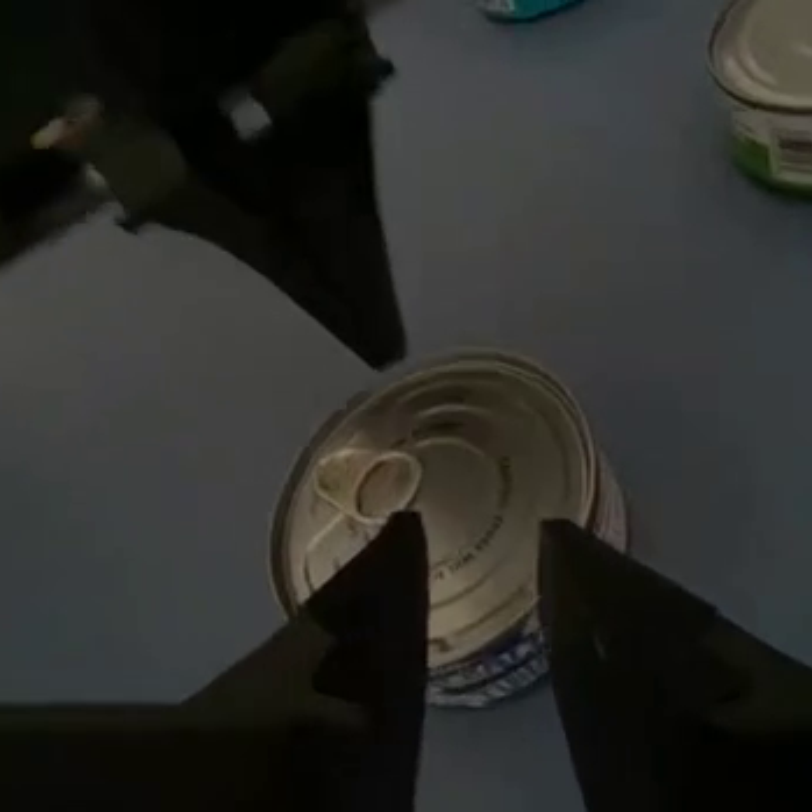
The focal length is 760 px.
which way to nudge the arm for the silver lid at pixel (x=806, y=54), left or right Right.
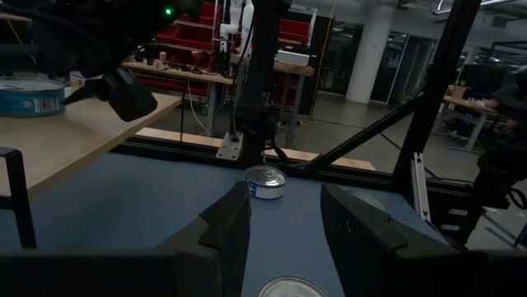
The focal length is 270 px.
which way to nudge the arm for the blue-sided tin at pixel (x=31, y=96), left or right Left.
